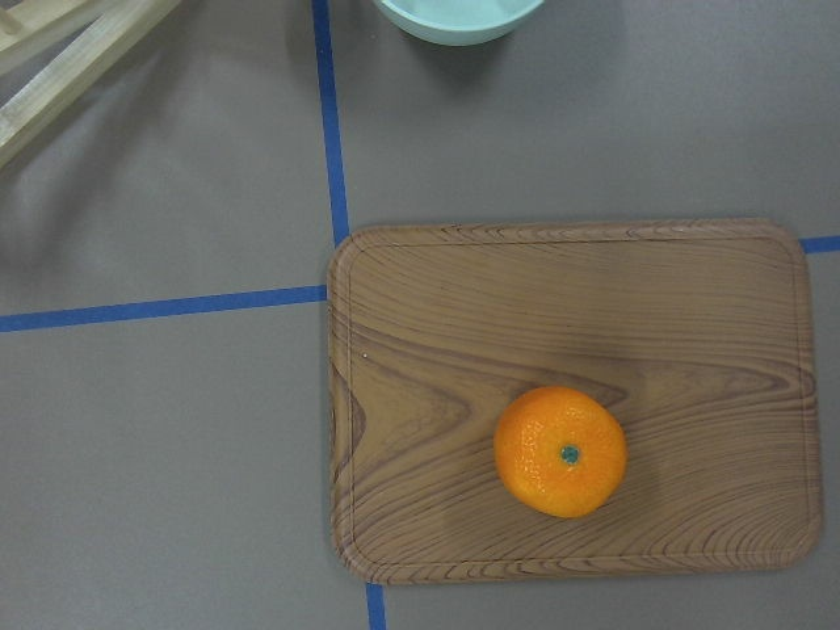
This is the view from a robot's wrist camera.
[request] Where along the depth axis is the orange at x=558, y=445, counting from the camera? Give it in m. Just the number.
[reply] 0.329
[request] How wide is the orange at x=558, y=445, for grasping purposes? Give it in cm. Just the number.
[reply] 7.2
